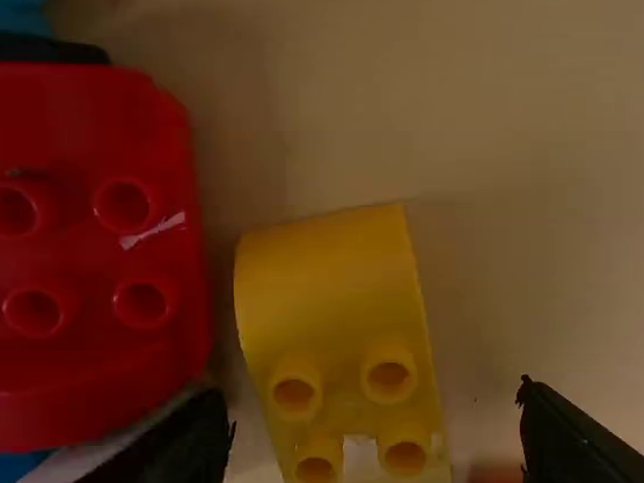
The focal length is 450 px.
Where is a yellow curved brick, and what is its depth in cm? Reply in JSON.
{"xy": [342, 313], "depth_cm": 7.8}
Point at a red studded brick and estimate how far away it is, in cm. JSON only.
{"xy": [87, 231], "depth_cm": 6.6}
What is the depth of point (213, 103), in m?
0.085
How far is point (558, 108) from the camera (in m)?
0.087
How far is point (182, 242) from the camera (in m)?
0.073
